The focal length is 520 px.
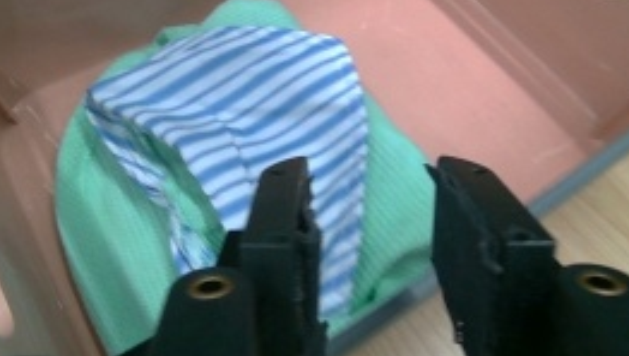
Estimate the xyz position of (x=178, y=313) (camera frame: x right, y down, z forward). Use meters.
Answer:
(-0.016, 0.016, 0.064)

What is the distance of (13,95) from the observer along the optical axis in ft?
0.78

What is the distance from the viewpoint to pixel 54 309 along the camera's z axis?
0.653 feet

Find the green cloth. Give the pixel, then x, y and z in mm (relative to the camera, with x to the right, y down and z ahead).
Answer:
(90,224), at (-90, 19, 212)

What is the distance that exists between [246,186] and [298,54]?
6.3 cm

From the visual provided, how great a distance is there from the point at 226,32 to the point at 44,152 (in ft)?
0.32

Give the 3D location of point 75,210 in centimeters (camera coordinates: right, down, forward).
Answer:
(-9.7, 1.3, 21.4)

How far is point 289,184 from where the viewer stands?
9.3 centimetres

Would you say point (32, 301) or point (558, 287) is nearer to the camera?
point (558, 287)

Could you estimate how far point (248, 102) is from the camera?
216 millimetres

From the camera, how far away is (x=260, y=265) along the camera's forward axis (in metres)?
0.07

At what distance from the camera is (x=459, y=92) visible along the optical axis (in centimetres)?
25.7

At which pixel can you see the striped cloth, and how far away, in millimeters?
(229, 128), 210 millimeters

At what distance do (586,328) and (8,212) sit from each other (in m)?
0.21

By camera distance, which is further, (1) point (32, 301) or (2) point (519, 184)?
(2) point (519, 184)

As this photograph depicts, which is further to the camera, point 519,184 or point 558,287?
point 519,184

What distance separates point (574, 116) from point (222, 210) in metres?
0.18

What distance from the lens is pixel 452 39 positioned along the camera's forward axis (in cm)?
27.3

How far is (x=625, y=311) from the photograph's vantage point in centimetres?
6.0
